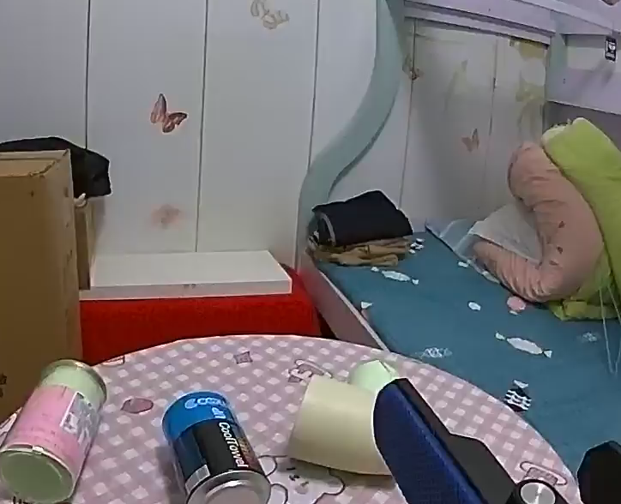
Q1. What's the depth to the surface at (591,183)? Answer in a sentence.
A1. The depth is 1.53 metres.

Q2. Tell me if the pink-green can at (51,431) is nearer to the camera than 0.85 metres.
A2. Yes

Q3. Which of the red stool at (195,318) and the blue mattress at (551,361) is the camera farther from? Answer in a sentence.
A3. I think the red stool.

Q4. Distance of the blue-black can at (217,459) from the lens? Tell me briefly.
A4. 0.36 metres, roughly.

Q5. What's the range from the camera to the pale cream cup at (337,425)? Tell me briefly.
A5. Roughly 0.43 metres.

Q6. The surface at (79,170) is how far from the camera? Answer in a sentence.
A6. That's 1.44 metres.

